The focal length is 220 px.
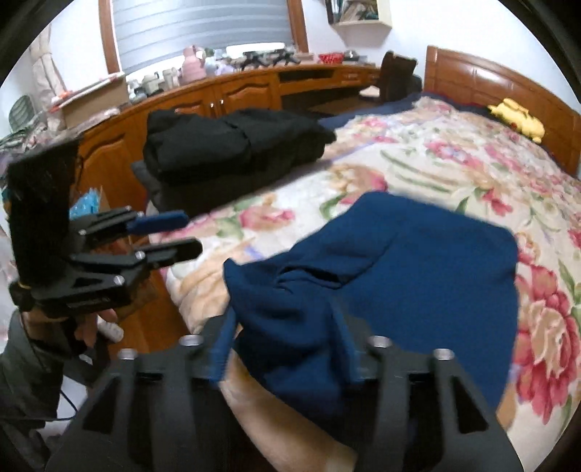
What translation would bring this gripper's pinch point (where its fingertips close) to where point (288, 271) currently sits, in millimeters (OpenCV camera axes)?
(2, -13, 44)

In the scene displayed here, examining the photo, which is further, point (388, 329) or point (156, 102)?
point (156, 102)

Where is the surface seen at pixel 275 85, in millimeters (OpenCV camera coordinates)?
(-52, -859, 1022)

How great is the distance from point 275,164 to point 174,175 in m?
0.184

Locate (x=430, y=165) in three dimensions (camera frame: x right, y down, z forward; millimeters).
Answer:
(363, -188, 448)

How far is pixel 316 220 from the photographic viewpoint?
1.103 feet

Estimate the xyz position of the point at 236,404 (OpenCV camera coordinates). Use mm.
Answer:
(-45, 153, 164)

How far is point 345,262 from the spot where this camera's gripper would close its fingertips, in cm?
7.1

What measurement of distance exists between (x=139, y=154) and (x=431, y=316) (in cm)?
107.4

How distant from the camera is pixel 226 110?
93.5cm

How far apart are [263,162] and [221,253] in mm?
184

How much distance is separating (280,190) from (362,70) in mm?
1700

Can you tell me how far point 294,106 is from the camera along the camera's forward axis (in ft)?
4.042

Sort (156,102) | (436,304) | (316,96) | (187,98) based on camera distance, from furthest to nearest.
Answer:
1. (316,96)
2. (187,98)
3. (156,102)
4. (436,304)

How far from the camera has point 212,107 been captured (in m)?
0.884

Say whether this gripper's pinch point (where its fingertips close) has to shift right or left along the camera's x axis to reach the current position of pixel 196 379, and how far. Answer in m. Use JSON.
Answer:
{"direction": "left", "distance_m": 0.030}

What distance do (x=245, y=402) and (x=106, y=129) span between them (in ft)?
3.348

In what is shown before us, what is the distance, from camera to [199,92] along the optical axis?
803mm

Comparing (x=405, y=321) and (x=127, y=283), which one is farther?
(x=405, y=321)

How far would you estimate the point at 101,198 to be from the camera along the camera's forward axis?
2.003ft

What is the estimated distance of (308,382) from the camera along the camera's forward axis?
0.102 meters

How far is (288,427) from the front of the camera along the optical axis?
0.139 metres

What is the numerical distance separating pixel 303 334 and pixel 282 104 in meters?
1.353

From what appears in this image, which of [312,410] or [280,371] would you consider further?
[280,371]

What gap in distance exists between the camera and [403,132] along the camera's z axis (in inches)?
25.50

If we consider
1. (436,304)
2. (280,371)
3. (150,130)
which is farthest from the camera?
(150,130)

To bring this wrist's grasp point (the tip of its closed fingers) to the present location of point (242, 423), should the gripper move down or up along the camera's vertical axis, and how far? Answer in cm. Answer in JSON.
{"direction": "down", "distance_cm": 13.2}
